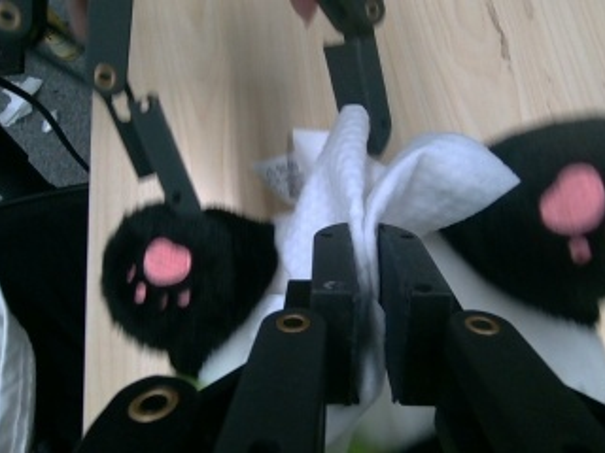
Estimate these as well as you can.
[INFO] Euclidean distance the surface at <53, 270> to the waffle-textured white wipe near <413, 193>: 31.4 cm.
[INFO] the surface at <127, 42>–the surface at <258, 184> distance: 13.0 cm.
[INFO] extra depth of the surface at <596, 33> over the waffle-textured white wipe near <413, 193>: 14.8 cm.
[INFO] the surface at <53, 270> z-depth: 32.6 cm.
